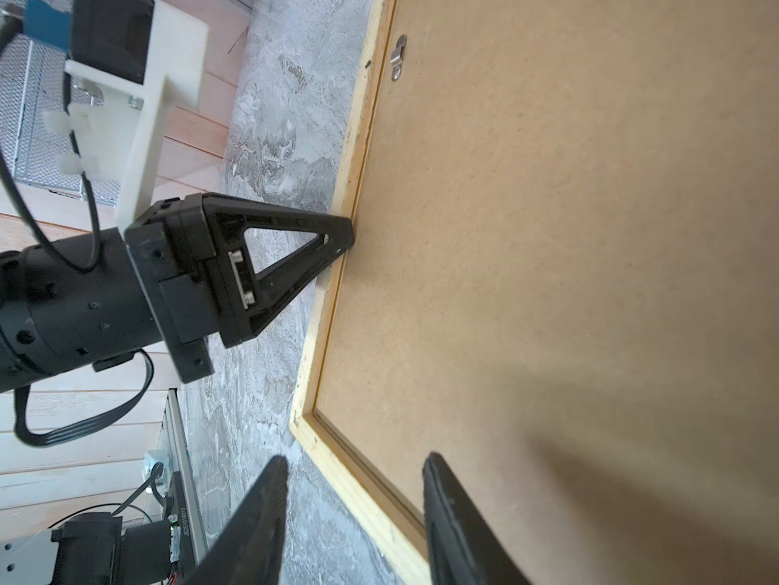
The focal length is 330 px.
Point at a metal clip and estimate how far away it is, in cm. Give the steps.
Pixel: (398, 58)
Edges: (393, 80), (400, 36)
Size in the image = √((400 − 393)² + (80 − 36)²) = 45 px
Real size ≈ 2.5 cm
Depth = focal length × real size ÷ size in the image = 330 × 2.5 ÷ 45 = 18.3 cm
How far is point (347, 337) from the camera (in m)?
0.20
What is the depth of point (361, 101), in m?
0.21
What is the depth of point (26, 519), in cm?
61.1
